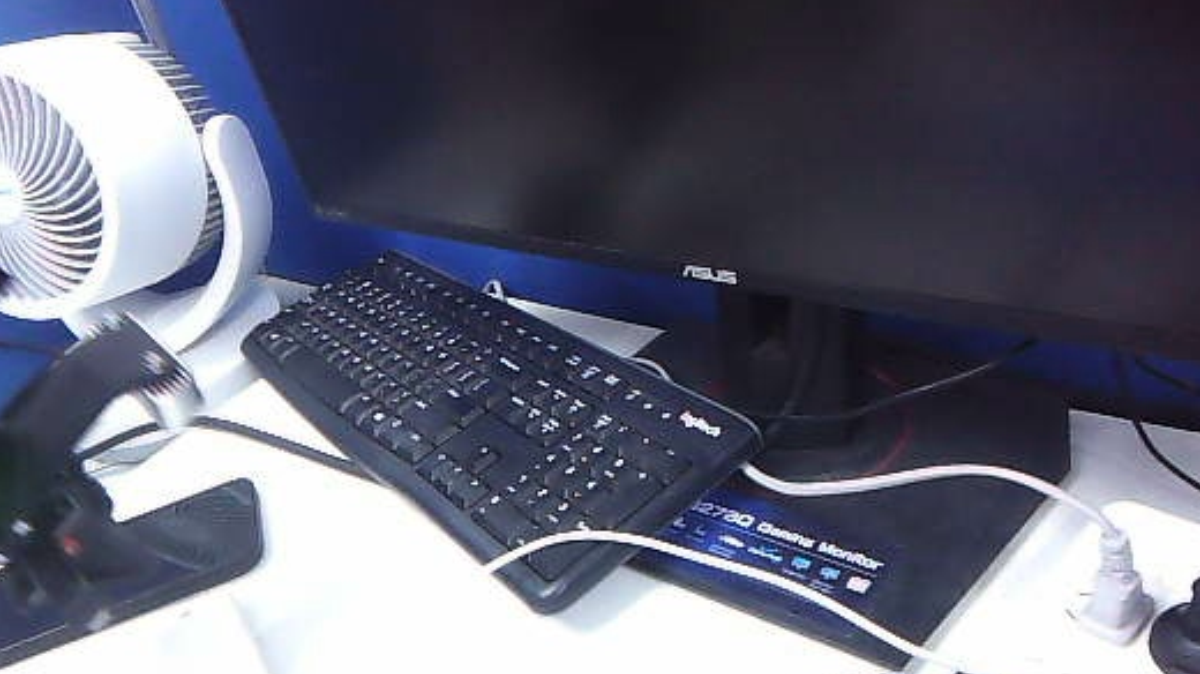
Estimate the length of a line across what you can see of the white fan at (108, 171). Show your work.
Actual span ≈ 22.0 cm
Edge pixels: (44, 317), (162, 51)
Span in the image = √((162 − 44)² + (317 − 51)²) = 291 px
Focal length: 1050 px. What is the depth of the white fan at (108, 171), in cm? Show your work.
Depth = focal length × actual span ÷ span in the image = 1050 × 22.0 ÷ 291 = 79.4 cm
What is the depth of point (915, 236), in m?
0.417
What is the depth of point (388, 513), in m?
0.626
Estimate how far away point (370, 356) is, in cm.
73.6
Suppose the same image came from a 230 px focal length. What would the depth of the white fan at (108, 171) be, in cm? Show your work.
Depth = focal length × actual span ÷ span in the image = 230 × 22.0 ÷ 291 = 17.4 cm
